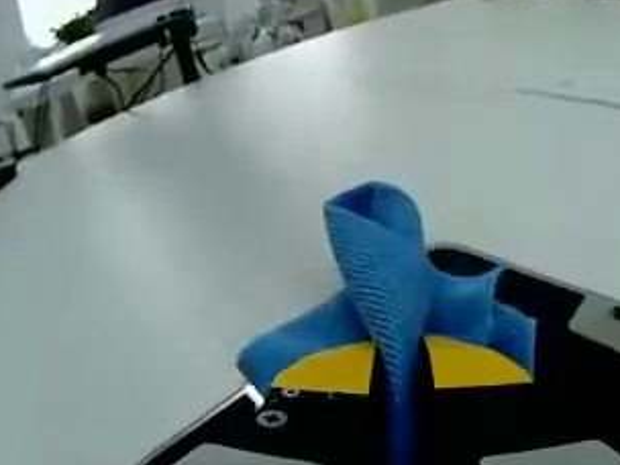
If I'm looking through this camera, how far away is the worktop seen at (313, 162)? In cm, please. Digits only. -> 28.7
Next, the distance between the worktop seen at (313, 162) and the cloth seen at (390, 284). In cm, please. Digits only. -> 17.6
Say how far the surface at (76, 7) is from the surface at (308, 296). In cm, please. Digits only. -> 453.1
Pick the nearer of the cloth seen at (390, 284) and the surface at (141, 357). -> cloth seen at (390, 284)
